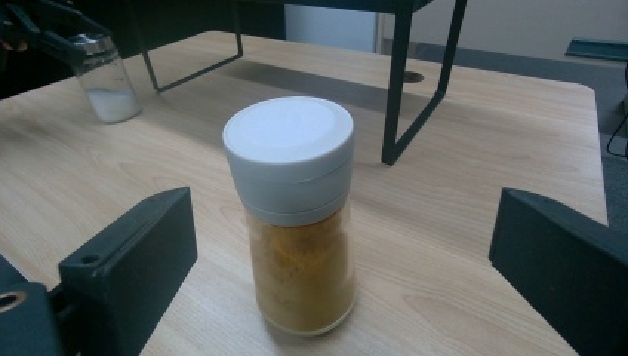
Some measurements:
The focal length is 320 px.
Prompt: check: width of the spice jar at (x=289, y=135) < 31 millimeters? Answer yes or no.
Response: No.

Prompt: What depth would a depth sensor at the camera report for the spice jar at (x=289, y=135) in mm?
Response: 161 millimeters.

